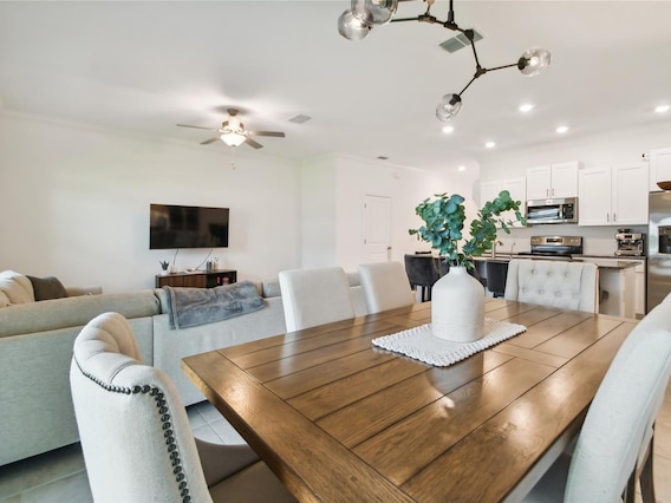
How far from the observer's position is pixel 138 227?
500 cm

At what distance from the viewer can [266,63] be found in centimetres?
299

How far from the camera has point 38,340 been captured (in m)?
1.80

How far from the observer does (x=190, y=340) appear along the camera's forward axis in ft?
7.46

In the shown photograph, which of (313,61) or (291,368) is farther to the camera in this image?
(313,61)

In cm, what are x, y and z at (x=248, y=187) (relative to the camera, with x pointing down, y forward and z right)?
(-114, 606, -154)

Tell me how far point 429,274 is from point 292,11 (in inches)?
142

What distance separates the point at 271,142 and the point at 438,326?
462 cm

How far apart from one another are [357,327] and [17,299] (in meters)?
2.38

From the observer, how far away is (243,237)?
19.6ft

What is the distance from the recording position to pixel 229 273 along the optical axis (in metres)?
5.54

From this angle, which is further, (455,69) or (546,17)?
(455,69)

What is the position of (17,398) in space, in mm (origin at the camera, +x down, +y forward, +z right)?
(751, 1760, -1624)

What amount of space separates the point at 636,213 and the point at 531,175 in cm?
148

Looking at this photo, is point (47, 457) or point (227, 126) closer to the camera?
point (47, 457)

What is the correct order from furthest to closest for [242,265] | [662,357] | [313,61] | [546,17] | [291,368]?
[242,265] > [313,61] > [546,17] > [291,368] > [662,357]

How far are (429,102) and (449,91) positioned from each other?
0.30 m

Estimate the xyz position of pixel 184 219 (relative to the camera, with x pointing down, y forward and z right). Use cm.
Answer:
(-50, 523, -230)

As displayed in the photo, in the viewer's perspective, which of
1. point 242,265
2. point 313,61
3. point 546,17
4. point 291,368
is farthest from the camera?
point 242,265

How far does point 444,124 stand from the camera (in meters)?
4.55

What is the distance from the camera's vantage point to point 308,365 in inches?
47.9

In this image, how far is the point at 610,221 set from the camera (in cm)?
470

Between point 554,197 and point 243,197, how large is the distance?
5.05 meters
